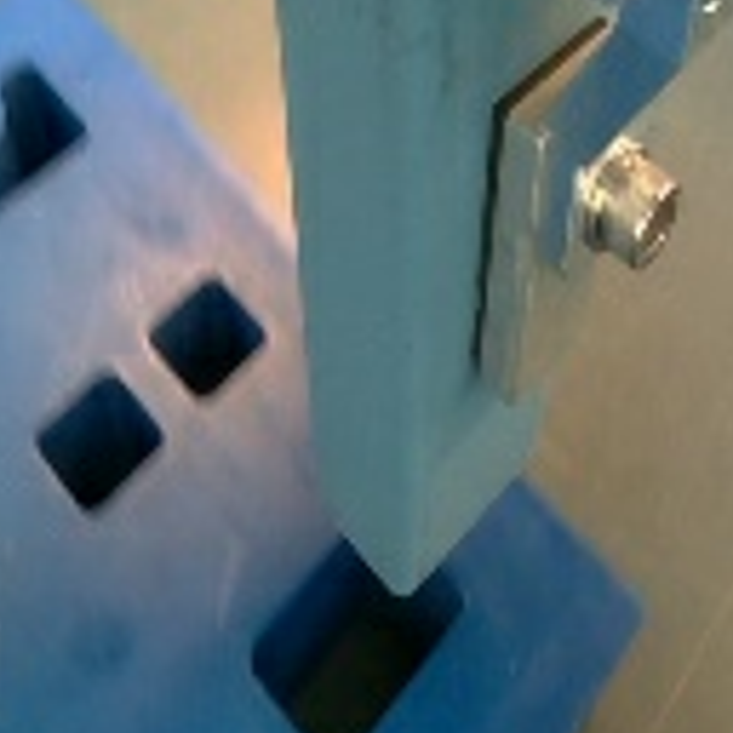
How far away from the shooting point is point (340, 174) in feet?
0.423

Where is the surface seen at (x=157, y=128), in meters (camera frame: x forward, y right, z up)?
(0.254, -0.058, 0.049)

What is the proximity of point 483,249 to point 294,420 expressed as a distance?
90 millimetres

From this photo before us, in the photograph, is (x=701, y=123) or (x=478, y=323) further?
(x=701, y=123)

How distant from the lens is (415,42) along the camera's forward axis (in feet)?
0.345

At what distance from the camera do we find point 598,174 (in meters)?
0.122

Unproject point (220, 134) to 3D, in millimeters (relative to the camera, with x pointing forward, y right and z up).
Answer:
(324, -51, 61)

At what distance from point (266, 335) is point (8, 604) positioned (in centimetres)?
7.6

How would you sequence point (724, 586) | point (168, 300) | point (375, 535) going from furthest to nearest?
point (724, 586), point (168, 300), point (375, 535)

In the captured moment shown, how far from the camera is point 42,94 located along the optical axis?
26.5cm

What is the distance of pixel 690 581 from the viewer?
0.844 feet

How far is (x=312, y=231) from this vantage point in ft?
0.466

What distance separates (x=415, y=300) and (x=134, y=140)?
0.473ft

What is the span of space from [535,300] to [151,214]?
136mm

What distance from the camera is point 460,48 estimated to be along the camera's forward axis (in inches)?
4.32

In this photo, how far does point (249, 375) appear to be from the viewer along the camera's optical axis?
0.221 metres

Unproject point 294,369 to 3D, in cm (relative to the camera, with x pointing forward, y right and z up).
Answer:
(22.2, -1.7, -0.1)

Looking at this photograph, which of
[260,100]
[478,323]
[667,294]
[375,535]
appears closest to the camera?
[478,323]

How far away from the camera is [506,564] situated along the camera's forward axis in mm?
203

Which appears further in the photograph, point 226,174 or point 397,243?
point 226,174

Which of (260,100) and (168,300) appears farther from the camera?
(260,100)

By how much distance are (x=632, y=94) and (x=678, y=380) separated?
187mm

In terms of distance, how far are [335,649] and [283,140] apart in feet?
0.484
